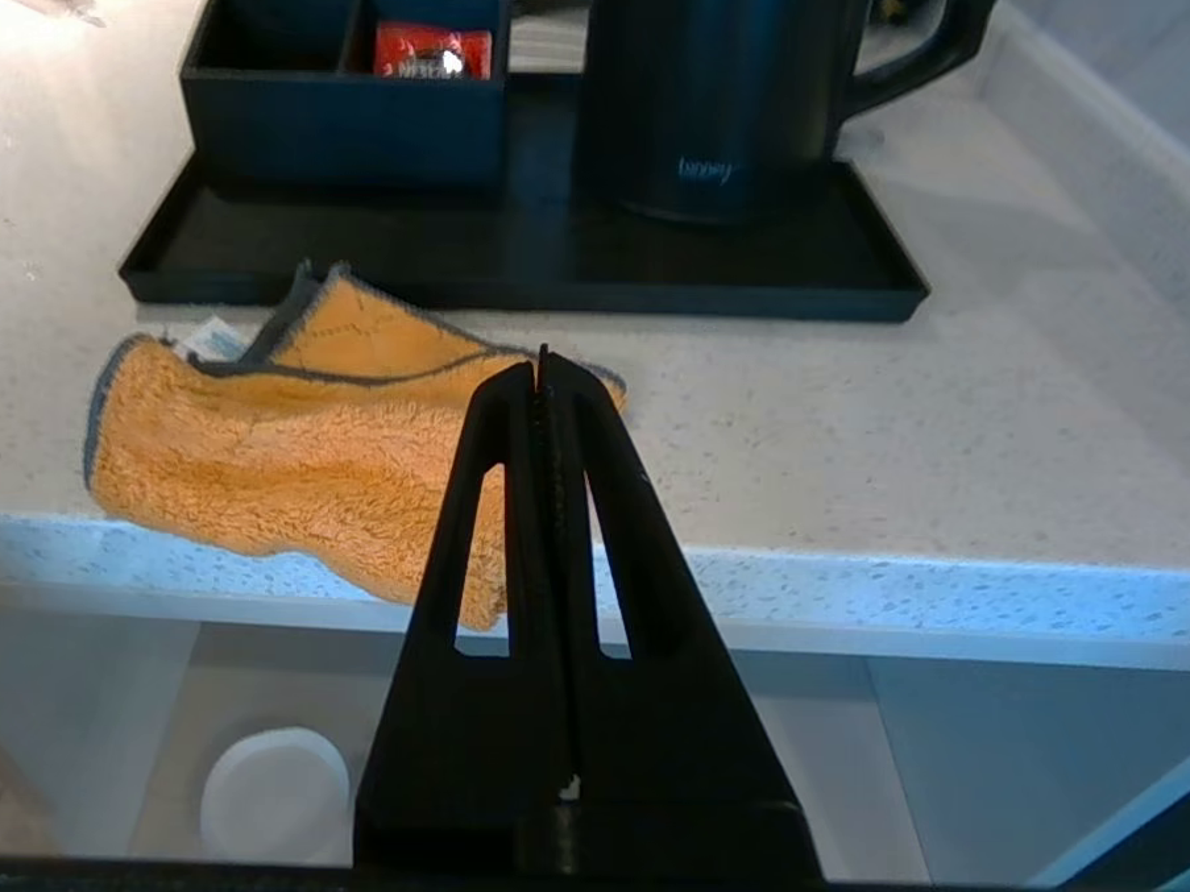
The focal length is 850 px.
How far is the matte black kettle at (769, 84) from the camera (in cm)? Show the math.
Physical span ≈ 17.0 cm
Endpoints: (581, 84), (927, 84)
Span in the image = 927 − 581 = 346 px
Distance = focal length × physical span / span in the image = 850 × 17.0 / 346 = 41.8 cm
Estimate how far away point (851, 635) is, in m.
0.311
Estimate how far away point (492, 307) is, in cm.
37.8
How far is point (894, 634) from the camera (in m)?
0.310
